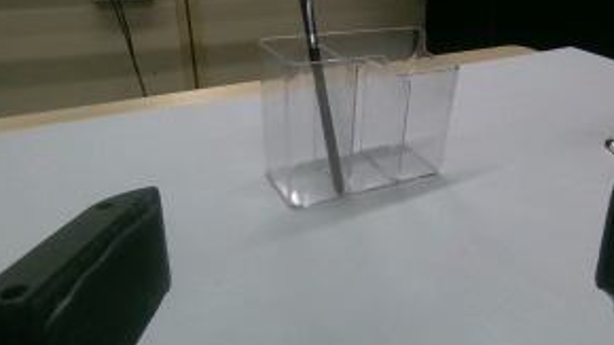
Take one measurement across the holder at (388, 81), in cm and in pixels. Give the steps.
True size ≈ 11.4 cm
Edges: (355, 33), (367, 189)
Size in the image = √((367 - 355)² + (189 - 33)²) = 156 px
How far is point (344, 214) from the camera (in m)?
0.30
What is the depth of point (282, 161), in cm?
30.1
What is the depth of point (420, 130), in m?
0.32
